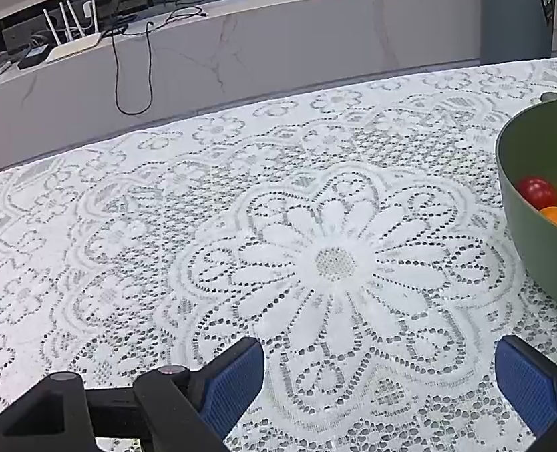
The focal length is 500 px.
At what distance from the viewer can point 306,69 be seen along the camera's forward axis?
158.9cm

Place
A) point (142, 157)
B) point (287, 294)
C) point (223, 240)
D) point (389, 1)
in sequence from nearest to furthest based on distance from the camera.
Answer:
point (287, 294)
point (223, 240)
point (142, 157)
point (389, 1)

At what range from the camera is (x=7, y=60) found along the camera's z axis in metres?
1.661

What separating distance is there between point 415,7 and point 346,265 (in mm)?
1421

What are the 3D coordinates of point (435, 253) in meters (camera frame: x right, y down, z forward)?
(0.108, 0.019, 0.334)

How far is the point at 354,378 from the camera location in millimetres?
270

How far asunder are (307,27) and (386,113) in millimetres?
1119

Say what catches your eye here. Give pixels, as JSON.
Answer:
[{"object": "white lace cloth", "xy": [336, 262]}]

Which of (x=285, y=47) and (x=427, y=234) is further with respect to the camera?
(x=285, y=47)

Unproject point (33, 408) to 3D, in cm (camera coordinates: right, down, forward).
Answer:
(-5.0, 3.5, 8.6)

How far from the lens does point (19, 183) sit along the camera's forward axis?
0.564 meters

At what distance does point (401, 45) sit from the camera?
61.61 inches

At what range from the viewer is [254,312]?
0.325m

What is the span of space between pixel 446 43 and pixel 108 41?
1137 millimetres

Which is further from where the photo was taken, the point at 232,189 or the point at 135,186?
the point at 135,186

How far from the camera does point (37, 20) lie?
5.175 ft

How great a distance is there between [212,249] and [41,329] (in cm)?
15.3

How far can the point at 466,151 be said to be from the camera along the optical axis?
42.8 cm
